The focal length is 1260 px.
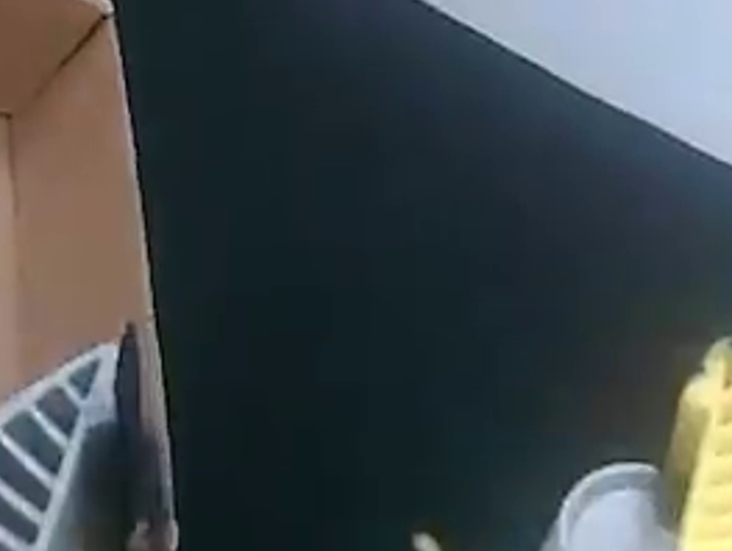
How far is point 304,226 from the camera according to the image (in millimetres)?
445

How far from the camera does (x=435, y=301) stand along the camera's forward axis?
47.7cm

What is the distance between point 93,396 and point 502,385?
368mm

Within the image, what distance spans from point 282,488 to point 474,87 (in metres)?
0.283

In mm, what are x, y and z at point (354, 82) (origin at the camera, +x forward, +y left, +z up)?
(522, 5, 80)

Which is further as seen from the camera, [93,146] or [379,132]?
[379,132]

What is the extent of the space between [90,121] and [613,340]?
0.972 ft

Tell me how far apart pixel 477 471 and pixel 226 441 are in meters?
0.110

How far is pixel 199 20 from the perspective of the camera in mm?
466

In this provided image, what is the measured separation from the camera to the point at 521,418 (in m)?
0.475

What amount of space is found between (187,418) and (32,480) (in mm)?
253

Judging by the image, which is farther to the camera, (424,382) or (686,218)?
(686,218)

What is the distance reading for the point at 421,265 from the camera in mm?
484

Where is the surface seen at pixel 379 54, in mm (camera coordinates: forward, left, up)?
(549, -6, 97)

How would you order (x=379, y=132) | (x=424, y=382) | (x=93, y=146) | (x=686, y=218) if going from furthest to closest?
(x=686, y=218) > (x=379, y=132) > (x=424, y=382) > (x=93, y=146)

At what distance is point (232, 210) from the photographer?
1.383 feet

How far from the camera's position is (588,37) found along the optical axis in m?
0.917

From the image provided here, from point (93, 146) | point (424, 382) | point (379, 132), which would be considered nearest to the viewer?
point (93, 146)

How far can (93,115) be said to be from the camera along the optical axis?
1.088ft

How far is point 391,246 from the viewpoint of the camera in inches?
18.73

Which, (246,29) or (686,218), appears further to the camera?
(686,218)

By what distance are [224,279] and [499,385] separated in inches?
5.04

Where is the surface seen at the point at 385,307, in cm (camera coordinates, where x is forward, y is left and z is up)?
(45.2, -0.7, -1.1)
